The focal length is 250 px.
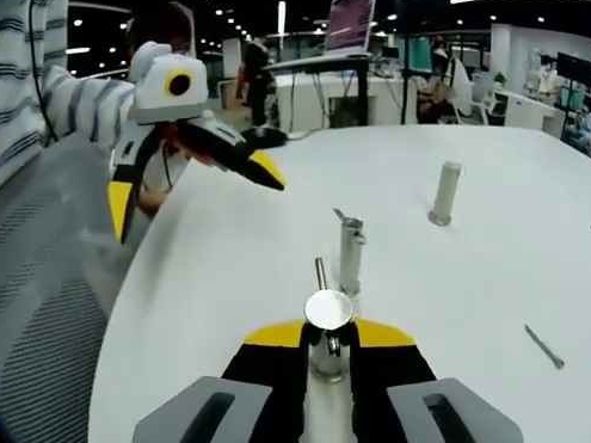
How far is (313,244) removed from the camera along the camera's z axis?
0.23 m

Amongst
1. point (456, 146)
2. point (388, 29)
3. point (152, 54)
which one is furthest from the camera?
point (388, 29)

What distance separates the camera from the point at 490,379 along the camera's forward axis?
10.0 centimetres

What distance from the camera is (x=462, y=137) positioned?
1.539ft

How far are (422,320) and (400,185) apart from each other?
0.659ft

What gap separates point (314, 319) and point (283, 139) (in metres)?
0.42

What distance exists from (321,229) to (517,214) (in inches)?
9.78

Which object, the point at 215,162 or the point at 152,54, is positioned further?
the point at 215,162

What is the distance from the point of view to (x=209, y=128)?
0.24 meters

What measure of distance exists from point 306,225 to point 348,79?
69.46 inches

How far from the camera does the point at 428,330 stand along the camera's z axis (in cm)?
14.4

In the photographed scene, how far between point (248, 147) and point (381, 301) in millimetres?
192

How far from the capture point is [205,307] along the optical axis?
0.601 ft

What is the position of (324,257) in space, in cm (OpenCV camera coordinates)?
(2.5, 3.1, 21.8)

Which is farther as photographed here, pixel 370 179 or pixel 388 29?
pixel 388 29

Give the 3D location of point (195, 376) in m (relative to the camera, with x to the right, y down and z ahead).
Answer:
(-0.068, 0.101, 0.135)

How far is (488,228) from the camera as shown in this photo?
21.6 cm

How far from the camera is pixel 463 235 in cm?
21.4

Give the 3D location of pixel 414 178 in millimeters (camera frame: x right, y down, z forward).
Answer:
(164, -59, 320)

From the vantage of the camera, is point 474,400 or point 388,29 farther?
point 388,29

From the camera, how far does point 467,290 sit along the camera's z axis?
162 millimetres

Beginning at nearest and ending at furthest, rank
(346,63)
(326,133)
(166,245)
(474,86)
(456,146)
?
1. (166,245)
2. (456,146)
3. (326,133)
4. (346,63)
5. (474,86)

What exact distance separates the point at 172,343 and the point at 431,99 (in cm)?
237.6
